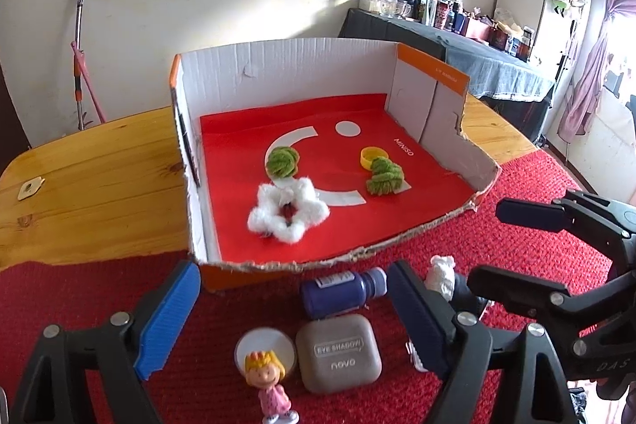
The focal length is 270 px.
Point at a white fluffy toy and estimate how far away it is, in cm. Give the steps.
Position in the image: (266, 219)
Opposite edges: (257, 197), (325, 219)
Apparent span = √((325 - 257)² + (219 - 197)²) = 71 px
Physical span ≈ 6.0 cm
Depth = focal length · physical span / apparent span = 270 · 6.0 / 71 = 22.8 cm
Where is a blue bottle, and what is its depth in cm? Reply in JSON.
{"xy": [345, 292], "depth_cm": 16.2}
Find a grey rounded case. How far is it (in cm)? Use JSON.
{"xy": [337, 350], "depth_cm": 14.0}
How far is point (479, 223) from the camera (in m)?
0.230
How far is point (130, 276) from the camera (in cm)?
18.3
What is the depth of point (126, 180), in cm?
26.7
